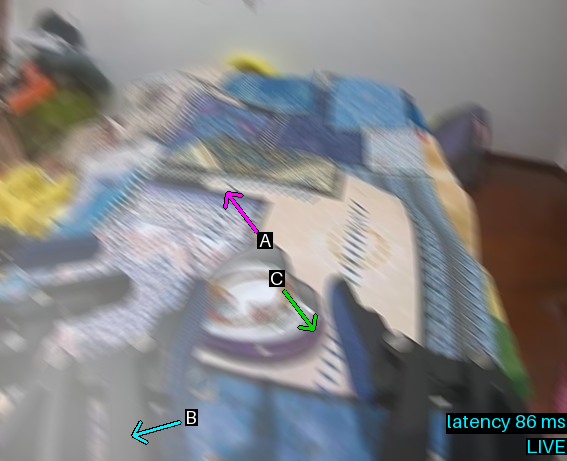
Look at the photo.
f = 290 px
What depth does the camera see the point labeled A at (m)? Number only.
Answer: 0.339
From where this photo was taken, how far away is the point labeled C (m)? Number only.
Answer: 0.189
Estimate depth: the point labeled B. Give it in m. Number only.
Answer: 0.045
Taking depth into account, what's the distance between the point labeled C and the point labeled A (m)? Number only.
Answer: 0.204
